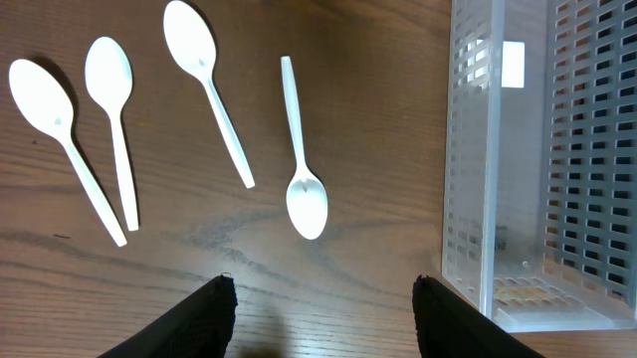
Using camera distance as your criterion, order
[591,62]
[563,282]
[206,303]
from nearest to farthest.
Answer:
[206,303] → [591,62] → [563,282]

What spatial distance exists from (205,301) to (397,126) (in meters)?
0.268

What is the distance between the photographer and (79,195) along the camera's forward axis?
278 millimetres

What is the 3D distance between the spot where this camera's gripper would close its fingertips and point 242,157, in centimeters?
21.7

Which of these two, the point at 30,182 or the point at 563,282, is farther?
the point at 563,282

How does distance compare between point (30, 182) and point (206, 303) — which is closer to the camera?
point (206, 303)

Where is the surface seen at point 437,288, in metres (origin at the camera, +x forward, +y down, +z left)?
(0.082, 0.028, -0.029)

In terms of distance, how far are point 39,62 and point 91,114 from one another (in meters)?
0.058

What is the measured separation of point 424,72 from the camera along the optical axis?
312 millimetres

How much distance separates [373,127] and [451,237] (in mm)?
131

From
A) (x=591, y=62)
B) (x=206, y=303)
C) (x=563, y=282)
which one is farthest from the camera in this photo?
(x=563, y=282)

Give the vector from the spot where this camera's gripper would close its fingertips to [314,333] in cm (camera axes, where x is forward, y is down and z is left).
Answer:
(21.6, 11.5, 0.6)

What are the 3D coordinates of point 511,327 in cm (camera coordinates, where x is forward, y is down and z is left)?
(23.7, 11.0, -14.1)

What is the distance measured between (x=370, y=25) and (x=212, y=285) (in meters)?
0.289

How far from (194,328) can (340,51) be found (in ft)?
0.917

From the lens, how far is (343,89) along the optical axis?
303 millimetres

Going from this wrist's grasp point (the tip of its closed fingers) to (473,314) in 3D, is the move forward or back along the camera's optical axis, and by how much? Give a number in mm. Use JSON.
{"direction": "back", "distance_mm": 26}

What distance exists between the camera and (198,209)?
29.2 cm

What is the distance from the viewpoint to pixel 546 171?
31.9cm

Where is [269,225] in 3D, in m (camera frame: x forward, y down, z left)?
(0.300, 0.042, 0.048)

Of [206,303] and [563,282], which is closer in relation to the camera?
[206,303]

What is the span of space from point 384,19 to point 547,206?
0.245 m

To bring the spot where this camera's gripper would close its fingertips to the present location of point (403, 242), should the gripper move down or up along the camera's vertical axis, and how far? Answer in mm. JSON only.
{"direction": "down", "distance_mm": 28}

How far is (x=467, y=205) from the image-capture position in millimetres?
288

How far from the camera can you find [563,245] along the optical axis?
310 mm

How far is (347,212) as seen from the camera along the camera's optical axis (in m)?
0.309

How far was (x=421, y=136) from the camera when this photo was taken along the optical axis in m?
0.315
